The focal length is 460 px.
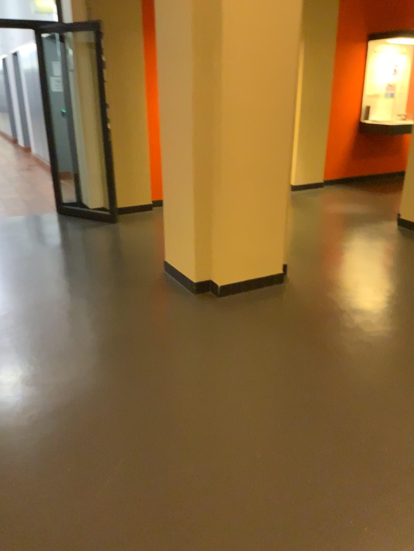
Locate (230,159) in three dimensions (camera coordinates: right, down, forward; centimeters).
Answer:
(16, -72, 299)

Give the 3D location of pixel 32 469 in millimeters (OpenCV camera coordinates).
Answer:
(-681, 784, 1808)

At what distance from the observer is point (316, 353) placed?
103 inches

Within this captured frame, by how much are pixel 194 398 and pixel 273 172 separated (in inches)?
66.4

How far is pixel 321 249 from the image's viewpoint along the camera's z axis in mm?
4273

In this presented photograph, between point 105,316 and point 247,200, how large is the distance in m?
1.23

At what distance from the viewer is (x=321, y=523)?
5.20 feet

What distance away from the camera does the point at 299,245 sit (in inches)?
173

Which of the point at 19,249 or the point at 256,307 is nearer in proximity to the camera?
the point at 256,307

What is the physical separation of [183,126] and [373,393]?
1.99 metres

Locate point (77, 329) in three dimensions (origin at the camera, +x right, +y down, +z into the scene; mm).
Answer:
(-797, 372, 2863)

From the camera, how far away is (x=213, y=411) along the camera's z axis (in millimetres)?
2137

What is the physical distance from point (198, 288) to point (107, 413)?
1439mm

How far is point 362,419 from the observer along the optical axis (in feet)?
6.83

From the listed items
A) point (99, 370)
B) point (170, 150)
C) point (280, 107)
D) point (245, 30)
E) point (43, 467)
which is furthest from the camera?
point (170, 150)

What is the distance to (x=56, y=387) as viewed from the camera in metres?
2.31

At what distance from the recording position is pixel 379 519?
1601 mm

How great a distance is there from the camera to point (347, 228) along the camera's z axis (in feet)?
16.3

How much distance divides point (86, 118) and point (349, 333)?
3.49 metres

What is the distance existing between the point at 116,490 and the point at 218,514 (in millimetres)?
388

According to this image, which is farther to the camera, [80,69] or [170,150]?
[80,69]

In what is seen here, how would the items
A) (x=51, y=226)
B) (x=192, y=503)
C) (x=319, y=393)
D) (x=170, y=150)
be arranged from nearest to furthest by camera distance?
(x=192, y=503) → (x=319, y=393) → (x=170, y=150) → (x=51, y=226)

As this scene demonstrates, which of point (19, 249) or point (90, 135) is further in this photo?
point (90, 135)
